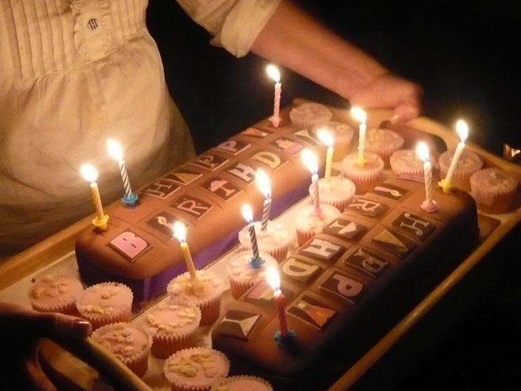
(1) what depth is the cupcake located at column 194, row 376 at
A rough figure will do.
Solution: Depth: 1.05 m.
(2) what depth is the yellow candle located at column 457, row 153 at
A rough figure will do.
Solution: Depth: 1.27 m.
(3) what depth is the spot at column 379, row 106 at
A rough figure will do.
Solution: Depth: 1.43 m.
(4) what depth is the lit candle located at column 280, row 304 at
A rough figure will do.
Solution: Depth: 1.06 m.
